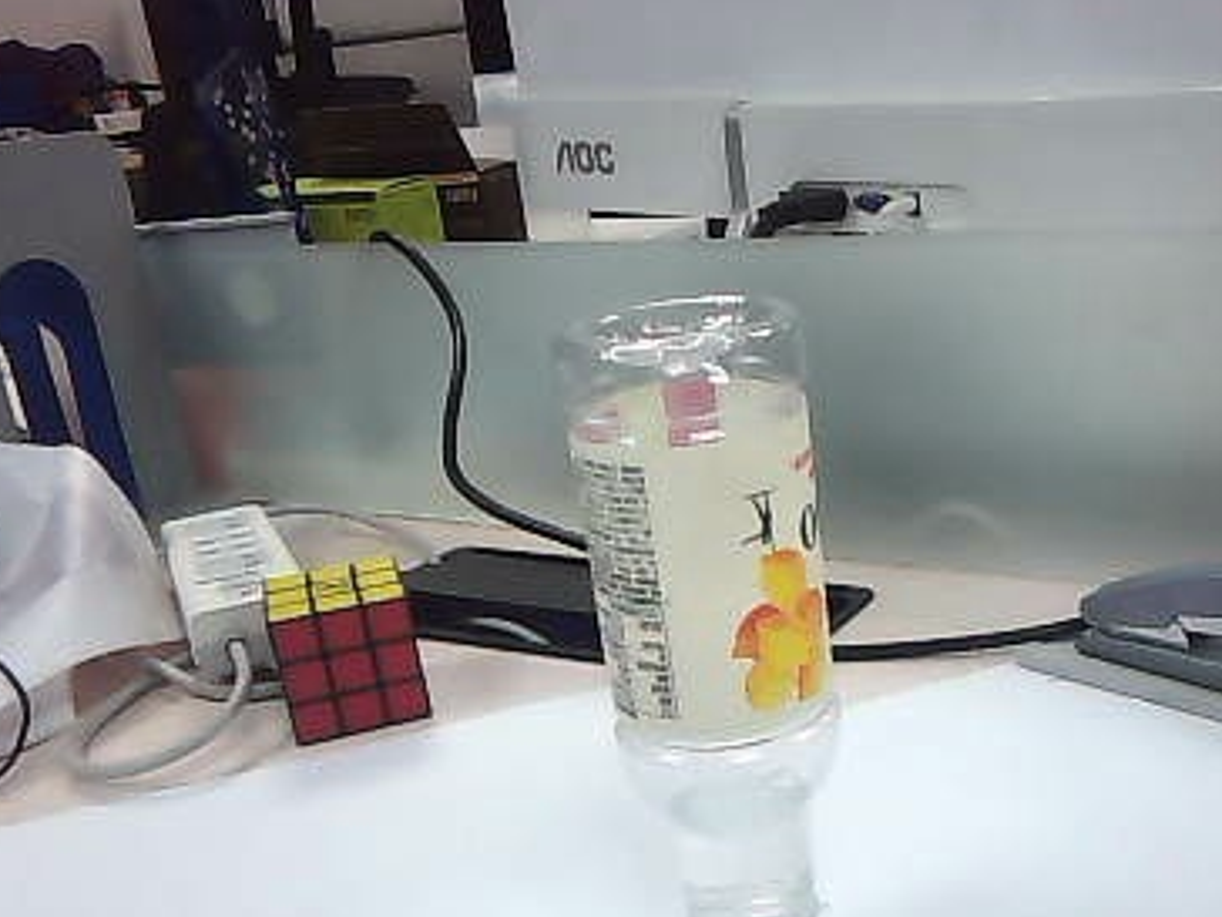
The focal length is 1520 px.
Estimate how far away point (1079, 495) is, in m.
0.717
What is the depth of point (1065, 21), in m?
0.771
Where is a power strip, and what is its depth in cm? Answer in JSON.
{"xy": [226, 552], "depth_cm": 77.2}
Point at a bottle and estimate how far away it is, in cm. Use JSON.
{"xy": [689, 428], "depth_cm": 37.7}
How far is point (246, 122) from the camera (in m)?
1.048
